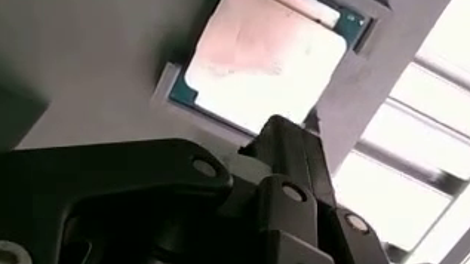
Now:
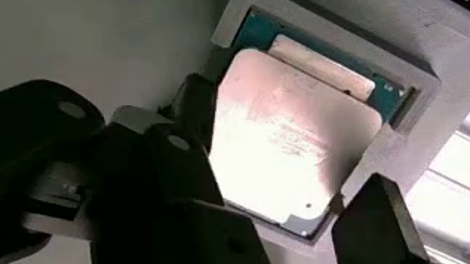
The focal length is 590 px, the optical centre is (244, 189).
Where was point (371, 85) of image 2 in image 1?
[337, 15]
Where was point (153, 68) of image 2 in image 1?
[159, 5]
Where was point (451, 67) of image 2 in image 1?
[404, 3]
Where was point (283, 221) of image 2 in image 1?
hidden
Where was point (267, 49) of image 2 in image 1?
out of view
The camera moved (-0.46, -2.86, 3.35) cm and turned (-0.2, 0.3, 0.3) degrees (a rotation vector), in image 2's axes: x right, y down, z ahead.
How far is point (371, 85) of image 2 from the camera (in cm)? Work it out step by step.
In image 1: (337, 15)
Lens distortion: small
With the camera's turn undone = (337, 15) rotated by (0.2, -0.3, -0.3) degrees = (333, 12)
Parallax in y = 12 − 85 = -73 px
Pixels from centre = 12 − 189 = -177 px
Depth = (focal length × move down − pixels from centre × move ahead) ÷ parallax = (590 × (-2.86) − (-177) × 3.35) ÷ (-73) = (-1687.4 − (-592.95)) ÷ (-73) = -1094.45 ÷ (-73) = 15.0 cm
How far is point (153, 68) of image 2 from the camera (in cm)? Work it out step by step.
In image 1: (159, 5)
Lens distortion: small
With the camera's turn undone = (159, 5) rotated by (0.2, -0.3, -0.3) degrees = (155, 3)
Parallax in y = 3 − 68 = -65 px
Pixels from centre = 3 − 189 = -186 px
Depth = (focal length × move down − pixels from centre × move ahead) ÷ parallax = (590 × (-2.86) − (-186) × 3.35) ÷ (-65) = (-1687.4 − (-623.1)) ÷ (-65) = -1064.3 ÷ (-65) = 16.4 cm
